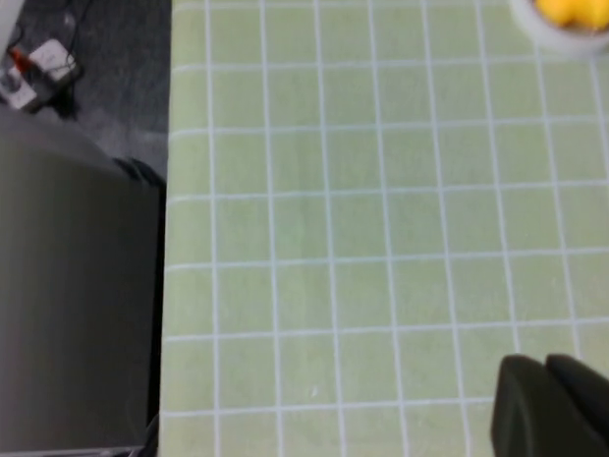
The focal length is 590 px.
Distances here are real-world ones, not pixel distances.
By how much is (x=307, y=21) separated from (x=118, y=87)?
0.771 metres

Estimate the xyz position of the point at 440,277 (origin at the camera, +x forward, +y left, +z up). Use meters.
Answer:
(0.408, -0.093, -0.034)

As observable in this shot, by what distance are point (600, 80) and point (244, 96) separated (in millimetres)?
258

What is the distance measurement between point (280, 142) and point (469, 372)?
0.204 m

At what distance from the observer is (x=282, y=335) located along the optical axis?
0.396m

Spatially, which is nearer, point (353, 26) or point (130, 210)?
point (353, 26)

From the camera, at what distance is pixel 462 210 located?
41.8cm

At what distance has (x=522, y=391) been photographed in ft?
0.329

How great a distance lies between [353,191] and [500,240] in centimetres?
10.7

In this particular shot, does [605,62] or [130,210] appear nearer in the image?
[605,62]

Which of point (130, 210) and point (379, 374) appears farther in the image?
point (130, 210)

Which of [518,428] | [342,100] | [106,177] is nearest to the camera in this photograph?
[518,428]

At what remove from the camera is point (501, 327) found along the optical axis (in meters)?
0.403

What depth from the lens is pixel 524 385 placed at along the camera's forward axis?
0.101 meters

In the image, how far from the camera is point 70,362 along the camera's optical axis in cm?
62.4

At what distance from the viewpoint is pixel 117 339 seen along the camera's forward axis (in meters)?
0.715

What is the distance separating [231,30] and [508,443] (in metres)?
0.390

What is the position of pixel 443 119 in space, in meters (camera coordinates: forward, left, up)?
(0.431, -0.100, 0.078)

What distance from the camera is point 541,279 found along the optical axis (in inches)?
16.13

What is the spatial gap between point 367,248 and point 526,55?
0.607 feet

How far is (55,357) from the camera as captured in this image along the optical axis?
1.973 feet

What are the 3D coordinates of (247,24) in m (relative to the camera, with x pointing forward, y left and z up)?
(0.442, 0.042, 0.150)

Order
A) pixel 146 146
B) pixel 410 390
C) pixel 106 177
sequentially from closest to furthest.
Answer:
pixel 410 390 → pixel 106 177 → pixel 146 146
